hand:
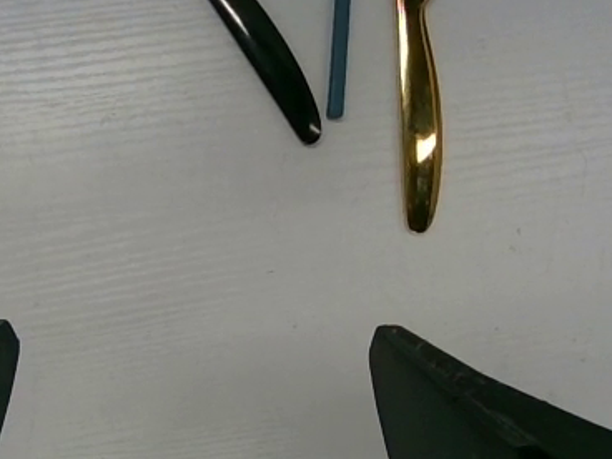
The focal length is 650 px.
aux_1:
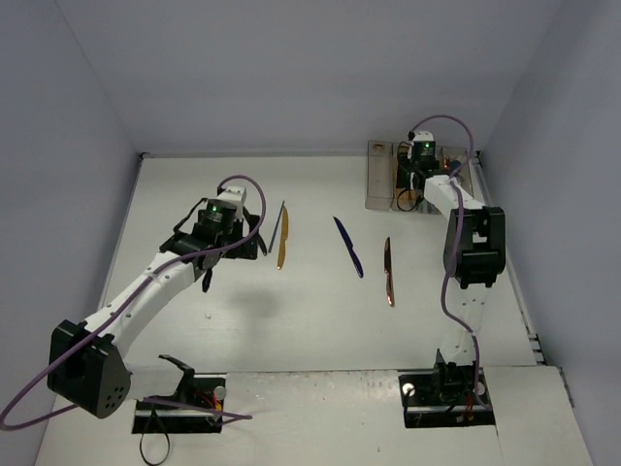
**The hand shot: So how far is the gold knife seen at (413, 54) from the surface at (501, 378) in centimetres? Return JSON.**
{"value_cm": 15}

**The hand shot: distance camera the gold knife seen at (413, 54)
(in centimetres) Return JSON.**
{"value_cm": 29}

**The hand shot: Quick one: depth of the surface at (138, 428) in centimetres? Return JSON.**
{"value_cm": 28}

